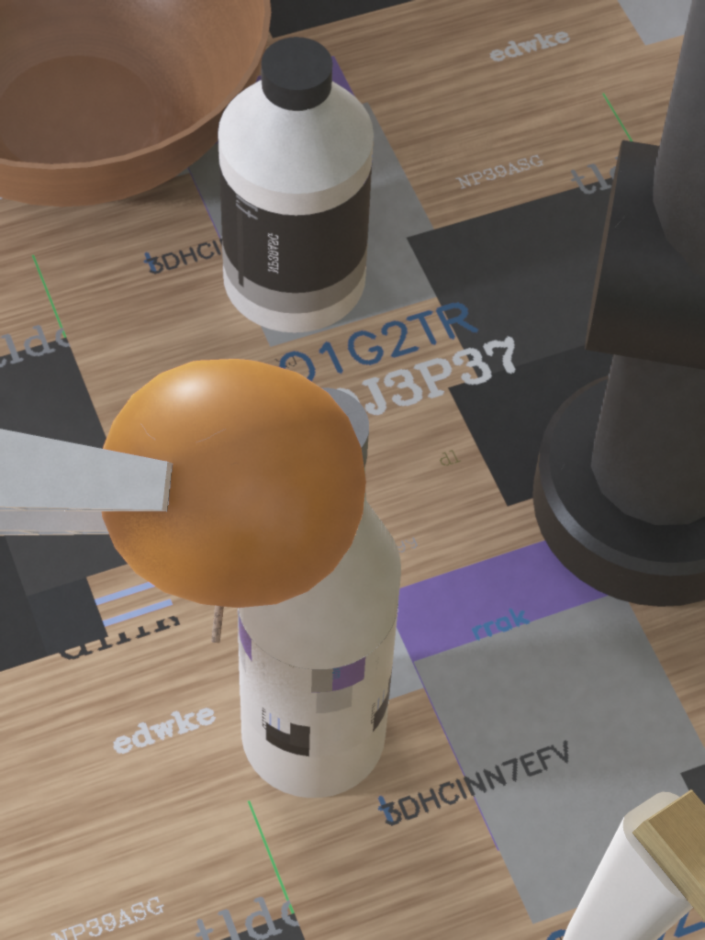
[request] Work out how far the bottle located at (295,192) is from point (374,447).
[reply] ~12.6 cm
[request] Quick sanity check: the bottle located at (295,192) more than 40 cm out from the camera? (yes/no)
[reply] Yes
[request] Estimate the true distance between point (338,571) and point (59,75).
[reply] ~43.3 cm
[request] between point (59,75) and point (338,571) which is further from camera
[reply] Point (59,75)
